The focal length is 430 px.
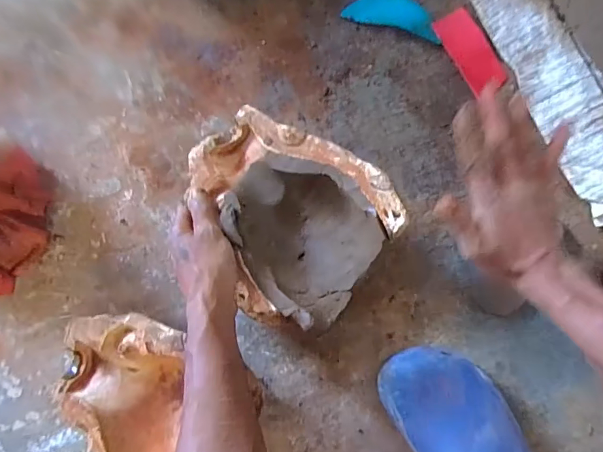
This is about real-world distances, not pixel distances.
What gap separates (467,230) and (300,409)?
0.286 meters

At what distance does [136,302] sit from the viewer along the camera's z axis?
1.774 feet

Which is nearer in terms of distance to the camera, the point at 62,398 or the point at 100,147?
the point at 62,398

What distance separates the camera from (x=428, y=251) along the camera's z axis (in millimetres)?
493

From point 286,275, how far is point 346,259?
7.0cm

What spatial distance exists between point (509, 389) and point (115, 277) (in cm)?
49.4

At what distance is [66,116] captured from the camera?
56.5cm

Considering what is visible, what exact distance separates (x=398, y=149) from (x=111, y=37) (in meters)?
0.393

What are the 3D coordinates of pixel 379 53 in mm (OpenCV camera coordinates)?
(95, -207, 516)

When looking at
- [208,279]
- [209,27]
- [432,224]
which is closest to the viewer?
[208,279]

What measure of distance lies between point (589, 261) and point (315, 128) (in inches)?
13.55

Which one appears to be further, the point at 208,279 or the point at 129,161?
the point at 129,161

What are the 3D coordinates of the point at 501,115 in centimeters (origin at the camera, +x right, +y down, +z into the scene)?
(19.0, -10.5, 40.2)

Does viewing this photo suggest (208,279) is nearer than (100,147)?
Yes

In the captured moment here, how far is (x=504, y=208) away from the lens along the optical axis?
1.285 ft

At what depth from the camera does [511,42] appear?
0.483 meters

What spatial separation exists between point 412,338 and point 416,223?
0.133 m

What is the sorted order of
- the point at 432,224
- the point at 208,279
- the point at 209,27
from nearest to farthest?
the point at 208,279
the point at 432,224
the point at 209,27

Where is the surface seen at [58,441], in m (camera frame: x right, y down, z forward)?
(-0.308, 0.273, 0.551)

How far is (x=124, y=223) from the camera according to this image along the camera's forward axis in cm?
55.4

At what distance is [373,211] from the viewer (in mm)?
415

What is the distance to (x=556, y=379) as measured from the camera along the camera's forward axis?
0.469 metres

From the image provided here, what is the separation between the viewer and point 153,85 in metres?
0.556
